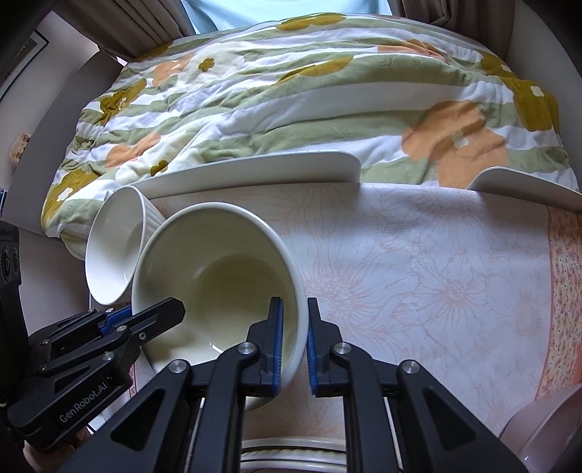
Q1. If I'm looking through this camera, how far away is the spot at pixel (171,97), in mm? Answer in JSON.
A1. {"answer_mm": 573}

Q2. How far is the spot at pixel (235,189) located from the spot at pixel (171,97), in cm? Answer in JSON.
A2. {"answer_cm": 72.4}

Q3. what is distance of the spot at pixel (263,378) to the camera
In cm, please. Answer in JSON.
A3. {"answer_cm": 6.4}

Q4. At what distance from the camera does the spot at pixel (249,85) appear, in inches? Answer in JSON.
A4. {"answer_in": 18.9}

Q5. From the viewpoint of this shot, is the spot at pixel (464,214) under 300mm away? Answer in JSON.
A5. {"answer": true}

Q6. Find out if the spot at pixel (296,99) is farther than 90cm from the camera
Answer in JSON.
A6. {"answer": false}

